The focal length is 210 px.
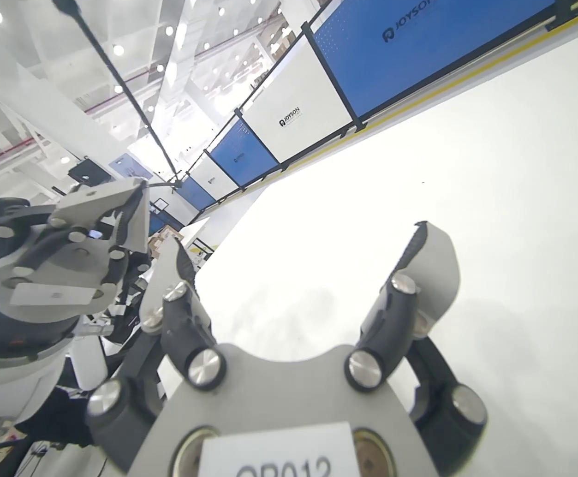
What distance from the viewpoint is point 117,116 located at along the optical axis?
13.378 ft

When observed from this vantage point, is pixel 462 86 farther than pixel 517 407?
Yes

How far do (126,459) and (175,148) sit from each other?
5781mm

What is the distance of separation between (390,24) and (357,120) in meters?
0.72

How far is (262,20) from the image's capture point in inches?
162.79

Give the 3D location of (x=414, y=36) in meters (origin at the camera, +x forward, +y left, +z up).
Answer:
(1.293, -0.896, 1.443)

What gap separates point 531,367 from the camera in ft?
0.36

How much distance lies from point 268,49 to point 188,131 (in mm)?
2609

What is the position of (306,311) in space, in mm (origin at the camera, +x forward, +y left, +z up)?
(251, -22, -85)

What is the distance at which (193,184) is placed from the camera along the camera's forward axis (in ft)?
13.81

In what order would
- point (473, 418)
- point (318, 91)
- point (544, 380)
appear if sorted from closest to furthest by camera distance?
point (473, 418) < point (544, 380) < point (318, 91)

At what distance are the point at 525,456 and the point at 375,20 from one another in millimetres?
2155

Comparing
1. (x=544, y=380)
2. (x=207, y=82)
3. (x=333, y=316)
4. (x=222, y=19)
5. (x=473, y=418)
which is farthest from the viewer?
(x=207, y=82)

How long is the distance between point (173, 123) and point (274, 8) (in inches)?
128.47

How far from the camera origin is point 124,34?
3.34 metres

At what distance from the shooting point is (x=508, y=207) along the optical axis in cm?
16.2

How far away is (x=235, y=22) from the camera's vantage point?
4.11 m

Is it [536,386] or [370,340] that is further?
[536,386]

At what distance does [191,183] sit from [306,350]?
4603 millimetres

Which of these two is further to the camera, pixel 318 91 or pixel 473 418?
pixel 318 91

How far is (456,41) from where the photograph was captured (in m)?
1.22

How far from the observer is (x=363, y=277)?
8.77 inches

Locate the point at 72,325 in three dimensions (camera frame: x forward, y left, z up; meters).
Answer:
(0.200, 0.188, -0.075)
